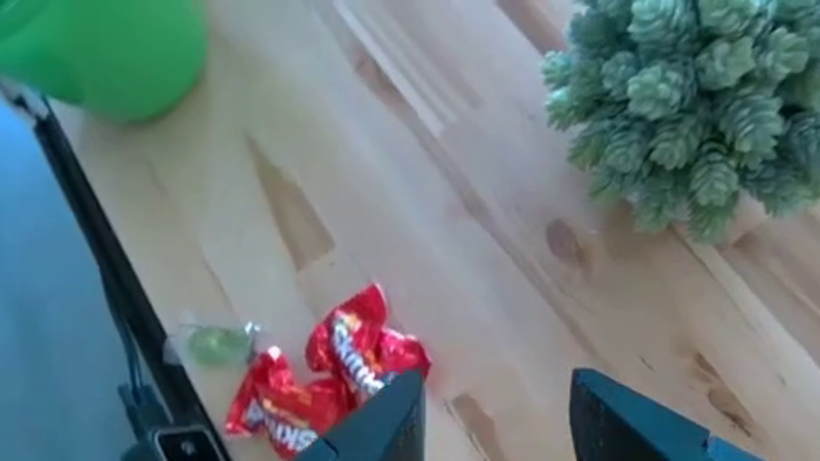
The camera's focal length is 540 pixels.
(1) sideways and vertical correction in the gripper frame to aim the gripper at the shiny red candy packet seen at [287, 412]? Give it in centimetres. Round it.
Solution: Left: 11 centimetres; down: 12 centimetres.
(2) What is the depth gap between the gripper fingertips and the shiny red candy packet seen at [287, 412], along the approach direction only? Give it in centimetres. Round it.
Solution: 18 centimetres.
